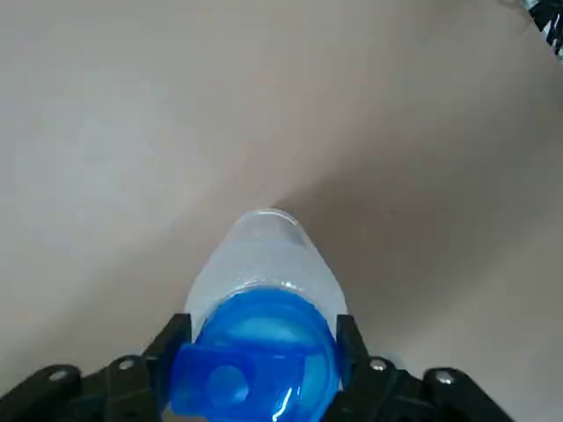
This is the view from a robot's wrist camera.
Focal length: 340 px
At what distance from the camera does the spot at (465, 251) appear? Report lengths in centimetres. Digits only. 48.1
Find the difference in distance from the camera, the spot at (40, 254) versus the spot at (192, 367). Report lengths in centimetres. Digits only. 29.7
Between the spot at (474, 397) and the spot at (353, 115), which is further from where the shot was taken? spot at (353, 115)
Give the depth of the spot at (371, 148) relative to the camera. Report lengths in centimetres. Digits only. 44.3
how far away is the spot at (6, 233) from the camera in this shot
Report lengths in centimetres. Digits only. 41.0
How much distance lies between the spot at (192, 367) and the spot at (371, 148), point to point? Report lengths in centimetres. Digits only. 38.2
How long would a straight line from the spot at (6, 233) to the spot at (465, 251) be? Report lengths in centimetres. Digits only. 59.9
